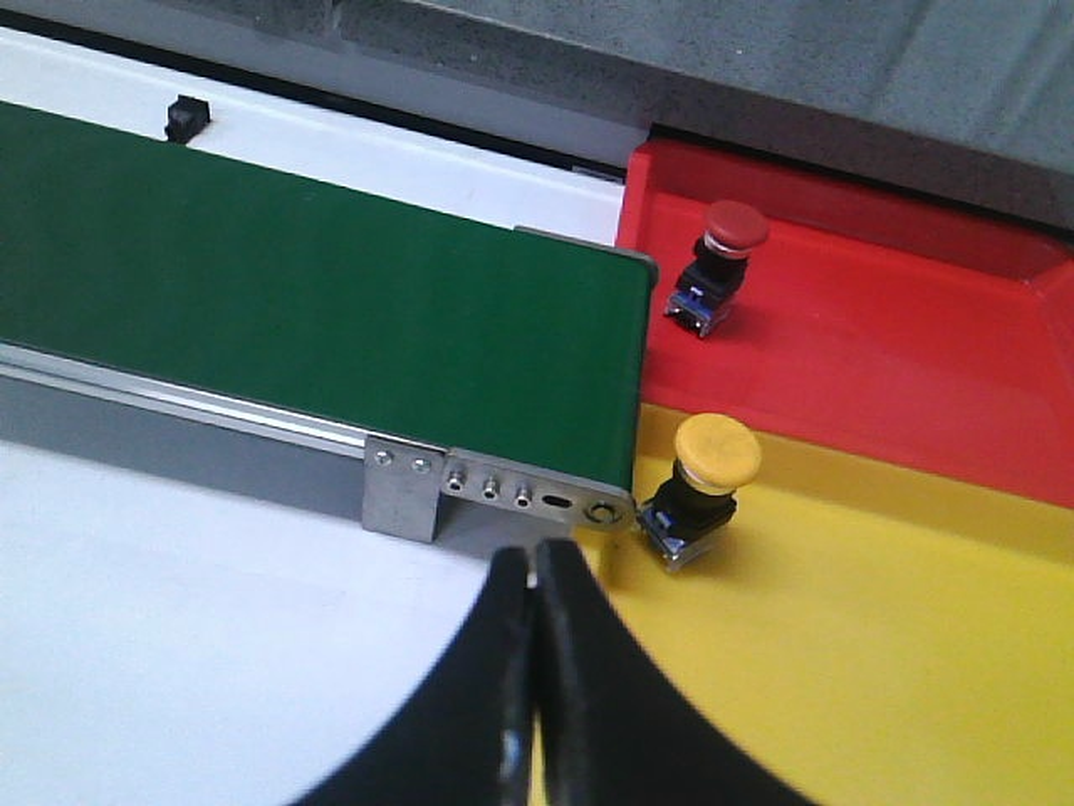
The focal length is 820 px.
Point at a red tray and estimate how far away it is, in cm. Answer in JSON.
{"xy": [900, 328], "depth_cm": 54.2}
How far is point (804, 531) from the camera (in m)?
0.421
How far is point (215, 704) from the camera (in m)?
0.321
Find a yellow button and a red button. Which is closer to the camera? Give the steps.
Yellow button: pixel (717, 452), depth ≈ 34.8 cm
Red button: pixel (735, 225), depth ≈ 45.8 cm
Depths: 34.8 < 45.8
Closer to the camera: yellow button
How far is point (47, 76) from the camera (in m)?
0.572
